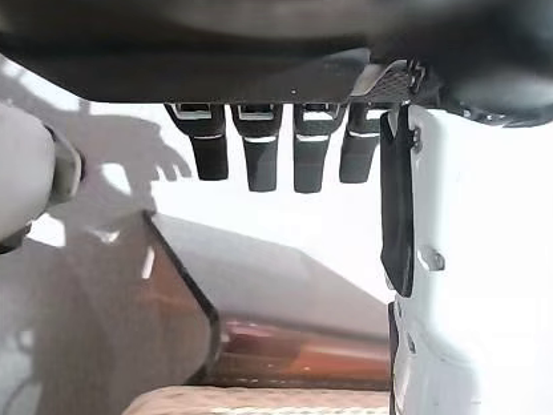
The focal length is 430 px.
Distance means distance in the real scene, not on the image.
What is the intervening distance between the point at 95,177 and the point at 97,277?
13.4 centimetres

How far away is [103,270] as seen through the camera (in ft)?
1.936

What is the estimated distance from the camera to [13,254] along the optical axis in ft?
1.779

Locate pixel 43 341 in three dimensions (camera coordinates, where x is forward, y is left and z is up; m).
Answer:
(0.555, 0.297, -0.171)

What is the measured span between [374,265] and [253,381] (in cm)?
52.8

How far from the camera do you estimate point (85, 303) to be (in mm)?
580

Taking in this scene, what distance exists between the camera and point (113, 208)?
0.597 meters

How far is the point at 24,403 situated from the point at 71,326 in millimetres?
103

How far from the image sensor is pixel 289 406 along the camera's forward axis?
0.276 metres

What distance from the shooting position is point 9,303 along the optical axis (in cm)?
53.8

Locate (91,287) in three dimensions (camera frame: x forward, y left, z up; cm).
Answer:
(58.4, 24.8, -10.8)

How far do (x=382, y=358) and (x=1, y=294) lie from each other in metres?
0.460

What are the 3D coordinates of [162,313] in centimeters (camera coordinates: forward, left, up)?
(62.7, 16.5, -15.4)

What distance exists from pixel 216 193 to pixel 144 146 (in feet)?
0.402

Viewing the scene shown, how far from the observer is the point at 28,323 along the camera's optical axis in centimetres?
54.8

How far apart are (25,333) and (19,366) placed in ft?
0.134

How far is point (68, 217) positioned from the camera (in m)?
0.571

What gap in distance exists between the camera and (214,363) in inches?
11.55
